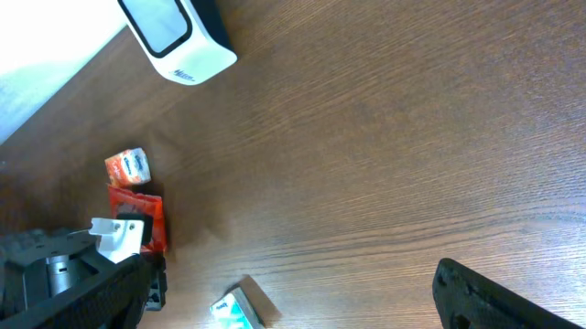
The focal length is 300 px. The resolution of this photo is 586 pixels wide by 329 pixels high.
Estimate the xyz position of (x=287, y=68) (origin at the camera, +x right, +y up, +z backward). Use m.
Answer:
(-0.004, 0.110, -0.345)

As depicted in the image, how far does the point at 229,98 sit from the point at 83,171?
0.379 m

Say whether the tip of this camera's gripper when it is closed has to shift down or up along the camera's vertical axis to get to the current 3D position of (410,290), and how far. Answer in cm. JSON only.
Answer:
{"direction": "down", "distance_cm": 10.2}

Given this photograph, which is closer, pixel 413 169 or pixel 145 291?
pixel 145 291

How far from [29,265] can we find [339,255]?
0.303m

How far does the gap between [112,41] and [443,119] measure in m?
0.500

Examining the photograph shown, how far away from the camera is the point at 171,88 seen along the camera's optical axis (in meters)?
0.431

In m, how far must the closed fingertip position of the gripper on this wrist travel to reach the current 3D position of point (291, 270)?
0.309

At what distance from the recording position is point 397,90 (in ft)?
0.968

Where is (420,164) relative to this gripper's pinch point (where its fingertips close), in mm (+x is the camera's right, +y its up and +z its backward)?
(131, 35, -202)

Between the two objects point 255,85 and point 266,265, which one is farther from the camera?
point 266,265

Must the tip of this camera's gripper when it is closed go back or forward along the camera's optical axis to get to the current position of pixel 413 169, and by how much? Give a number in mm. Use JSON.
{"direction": "forward", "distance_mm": 205}

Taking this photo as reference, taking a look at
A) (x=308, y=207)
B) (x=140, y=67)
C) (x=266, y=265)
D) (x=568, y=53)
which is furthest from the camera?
(x=140, y=67)

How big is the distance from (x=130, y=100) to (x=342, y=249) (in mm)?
399

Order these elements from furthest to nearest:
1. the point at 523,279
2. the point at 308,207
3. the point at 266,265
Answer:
1. the point at 266,265
2. the point at 308,207
3. the point at 523,279

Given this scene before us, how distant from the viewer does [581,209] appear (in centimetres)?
24.6

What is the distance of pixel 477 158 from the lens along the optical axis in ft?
0.897

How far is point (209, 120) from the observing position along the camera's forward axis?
1.340 feet

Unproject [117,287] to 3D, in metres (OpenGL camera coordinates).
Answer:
(-0.046, -0.033, -0.078)

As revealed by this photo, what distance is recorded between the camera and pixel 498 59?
0.837 ft

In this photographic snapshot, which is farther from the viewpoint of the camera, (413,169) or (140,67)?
(140,67)

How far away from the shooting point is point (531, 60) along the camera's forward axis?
245 mm

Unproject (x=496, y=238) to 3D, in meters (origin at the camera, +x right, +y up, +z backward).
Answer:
(0.193, -0.070, -0.276)

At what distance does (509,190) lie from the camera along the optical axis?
26.6 centimetres

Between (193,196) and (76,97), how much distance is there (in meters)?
0.318

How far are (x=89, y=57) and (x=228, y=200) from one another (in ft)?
1.177

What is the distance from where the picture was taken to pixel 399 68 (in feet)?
0.955
